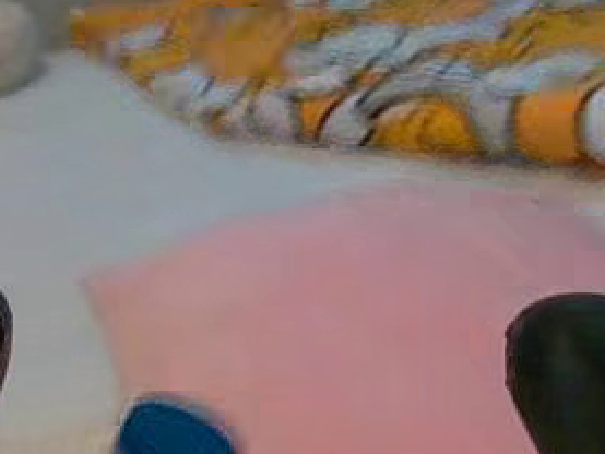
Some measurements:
[request] how far is it the surface at (254, 254) to the surface at (378, 276)
1) 4 cm
2) 6 cm
[reply] 2
[request] Can you tell how far the surface at (378, 276) is from the camera?
1) 19 cm
2) 32 cm
[reply] 2
[request] Say the depth of the surface at (381, 284).
1) 56 cm
2) 31 cm
[reply] 2
